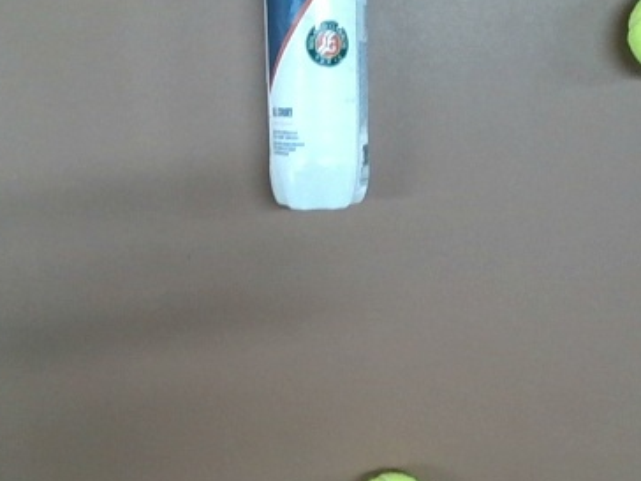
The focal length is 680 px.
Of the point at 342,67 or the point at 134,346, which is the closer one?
the point at 342,67

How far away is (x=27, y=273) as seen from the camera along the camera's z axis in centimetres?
56.9

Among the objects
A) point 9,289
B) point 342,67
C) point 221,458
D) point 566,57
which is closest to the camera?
point 342,67

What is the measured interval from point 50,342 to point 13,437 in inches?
4.02

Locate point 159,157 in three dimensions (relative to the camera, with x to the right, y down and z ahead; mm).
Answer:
(-130, -66, 550)

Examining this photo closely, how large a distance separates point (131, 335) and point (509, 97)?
0.371 metres

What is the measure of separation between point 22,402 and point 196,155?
273 mm

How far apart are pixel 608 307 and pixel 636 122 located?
157 mm

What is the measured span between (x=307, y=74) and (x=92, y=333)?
0.292 meters

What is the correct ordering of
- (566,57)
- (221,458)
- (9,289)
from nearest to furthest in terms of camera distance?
(566,57), (9,289), (221,458)

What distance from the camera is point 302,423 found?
0.606m

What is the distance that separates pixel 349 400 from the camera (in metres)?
0.602

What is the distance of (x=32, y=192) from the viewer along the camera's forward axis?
0.554 meters

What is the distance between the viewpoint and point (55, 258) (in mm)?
567

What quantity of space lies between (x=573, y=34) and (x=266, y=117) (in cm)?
24.6

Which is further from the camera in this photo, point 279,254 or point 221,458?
point 221,458

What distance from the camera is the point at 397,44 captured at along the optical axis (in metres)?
0.534

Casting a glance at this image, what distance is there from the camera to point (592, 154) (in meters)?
0.555

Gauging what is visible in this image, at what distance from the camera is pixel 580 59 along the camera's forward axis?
0.538 m

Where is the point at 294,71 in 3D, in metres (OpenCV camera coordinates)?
(-0.018, -0.116, 0.473)

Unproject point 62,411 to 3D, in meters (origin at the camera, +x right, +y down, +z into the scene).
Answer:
(-0.230, 0.153, 0.599)

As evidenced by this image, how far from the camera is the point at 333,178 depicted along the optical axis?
0.488 metres

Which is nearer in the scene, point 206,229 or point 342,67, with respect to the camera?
point 342,67
